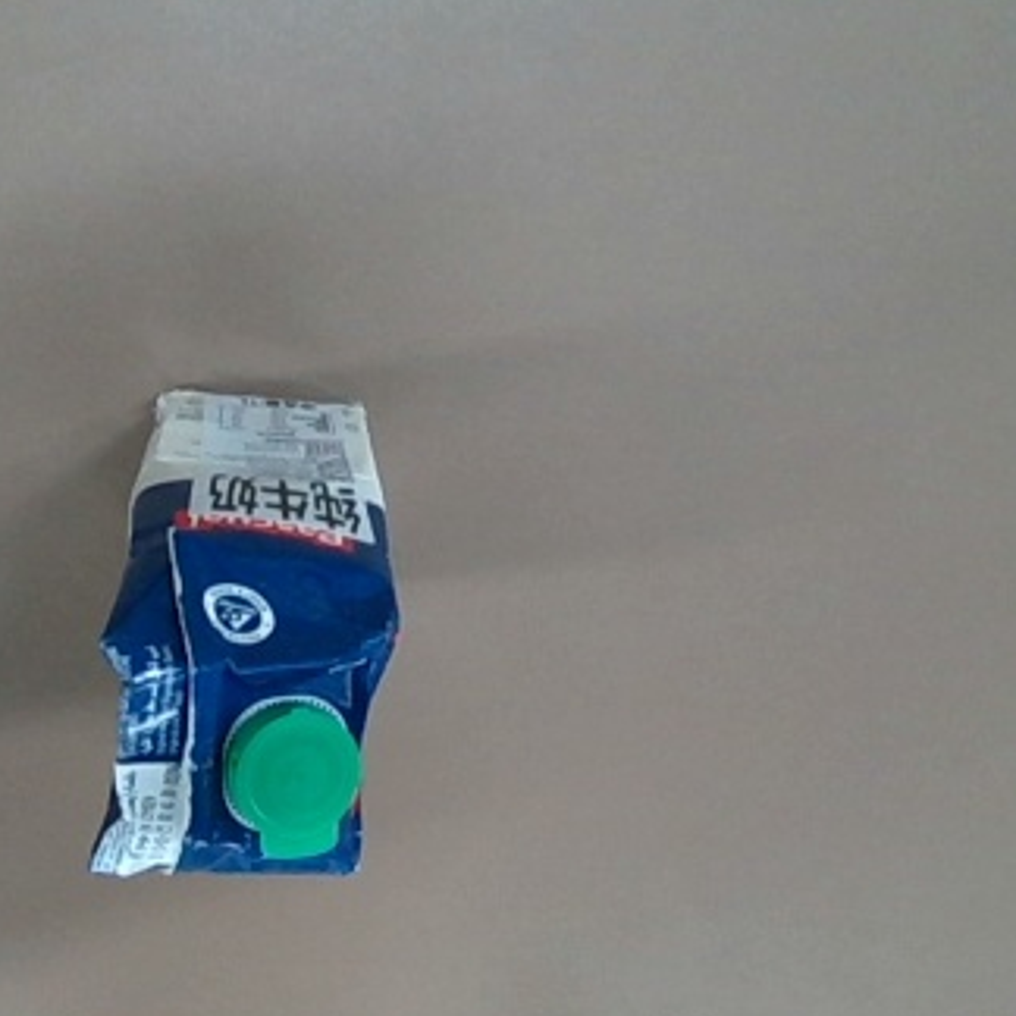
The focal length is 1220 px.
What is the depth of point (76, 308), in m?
0.43
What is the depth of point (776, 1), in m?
0.41
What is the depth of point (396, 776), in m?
0.52
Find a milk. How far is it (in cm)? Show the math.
Pixel: (258, 688)
Edges: (105, 631), (393, 643)
Size in the image = sqrt((393 - 105)^2 + (643 - 631)^2) = 288 px
Real size: about 6.8 cm
Distance from the camera = focal length * real size / size in the image = 1220 * 6.8 / 288 = 28.8 cm
